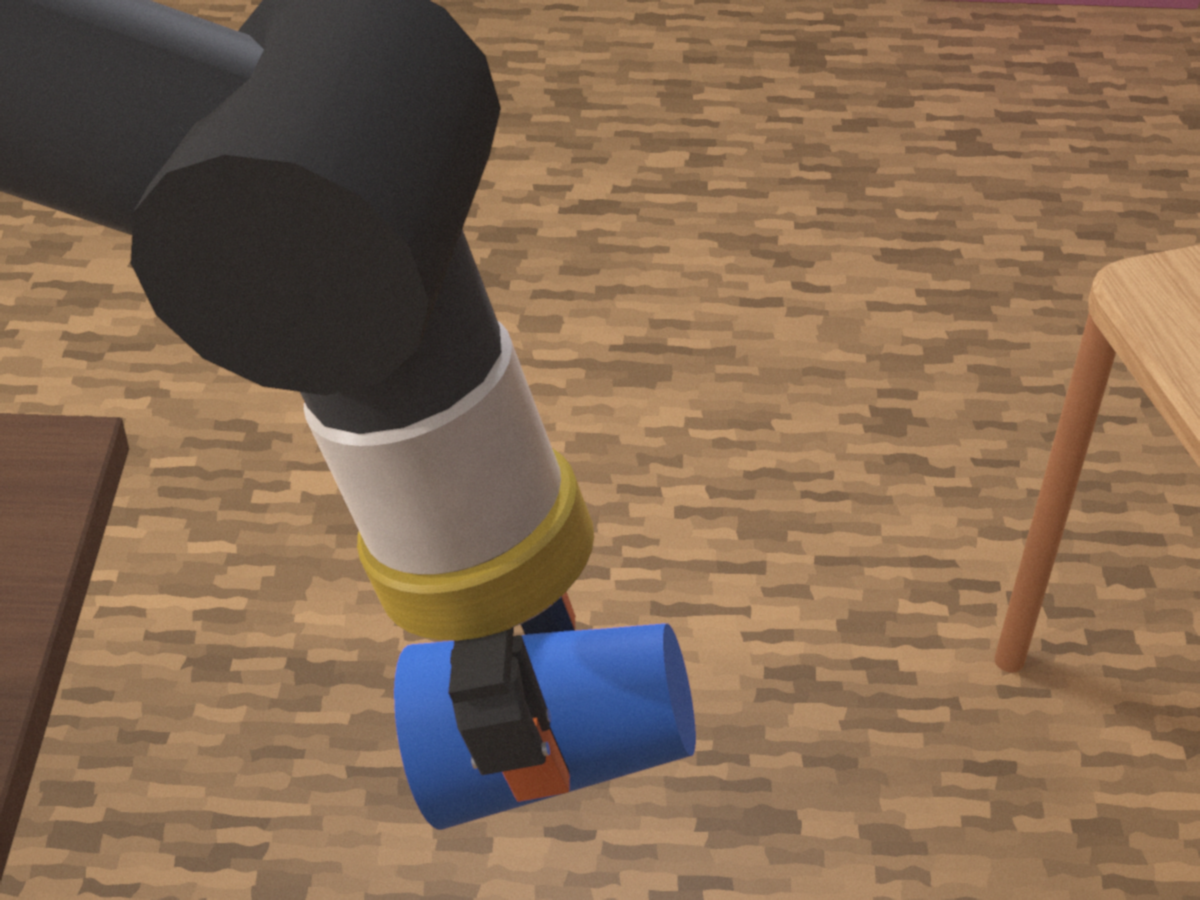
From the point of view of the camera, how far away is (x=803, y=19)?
2.481m

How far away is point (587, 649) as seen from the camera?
667 millimetres

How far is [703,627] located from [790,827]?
22.9 centimetres

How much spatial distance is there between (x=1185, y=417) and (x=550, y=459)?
0.814 metres

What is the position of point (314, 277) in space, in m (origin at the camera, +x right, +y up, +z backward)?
(-0.079, 0.048, -0.512)

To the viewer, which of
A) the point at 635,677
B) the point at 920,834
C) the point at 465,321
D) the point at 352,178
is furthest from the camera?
the point at 920,834

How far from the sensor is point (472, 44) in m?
0.558

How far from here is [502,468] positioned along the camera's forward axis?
1.913 feet

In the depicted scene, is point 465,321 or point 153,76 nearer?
point 153,76

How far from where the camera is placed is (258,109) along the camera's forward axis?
50.1 centimetres

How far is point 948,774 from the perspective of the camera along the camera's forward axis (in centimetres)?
163.2

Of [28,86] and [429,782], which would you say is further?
[429,782]

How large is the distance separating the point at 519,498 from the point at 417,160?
0.126m

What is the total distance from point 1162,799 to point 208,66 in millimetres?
1323

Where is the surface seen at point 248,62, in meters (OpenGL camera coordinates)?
(-0.099, 0.109, -0.521)

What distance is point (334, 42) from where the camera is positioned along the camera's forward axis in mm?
524

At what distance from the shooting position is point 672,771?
5.345 feet

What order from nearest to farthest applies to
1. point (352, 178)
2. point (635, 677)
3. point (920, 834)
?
point (352, 178) < point (635, 677) < point (920, 834)

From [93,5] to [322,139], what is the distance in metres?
0.081

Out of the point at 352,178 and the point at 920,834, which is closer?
the point at 352,178

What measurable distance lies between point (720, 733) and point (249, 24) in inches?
46.90

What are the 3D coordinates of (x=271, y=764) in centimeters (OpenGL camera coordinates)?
(-28.9, -27.7, -162.6)

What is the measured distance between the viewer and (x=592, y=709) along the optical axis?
2.152 ft
